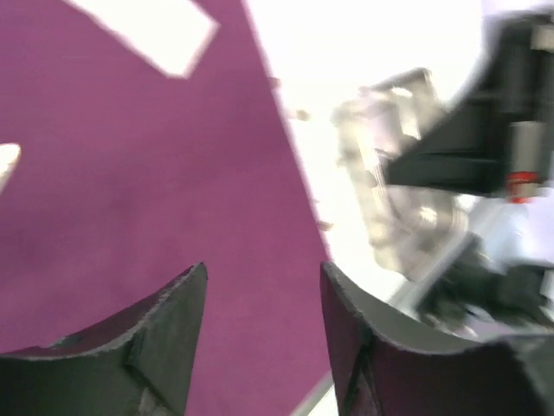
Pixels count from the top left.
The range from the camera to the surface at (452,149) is 22.1 cm.
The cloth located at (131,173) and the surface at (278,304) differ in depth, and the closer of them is the cloth located at (131,173).
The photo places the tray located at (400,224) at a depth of 46.0 cm.
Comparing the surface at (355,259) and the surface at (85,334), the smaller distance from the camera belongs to the surface at (85,334).
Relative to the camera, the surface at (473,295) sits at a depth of 49.3 cm.
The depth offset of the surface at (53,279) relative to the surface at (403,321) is 14.5 cm.
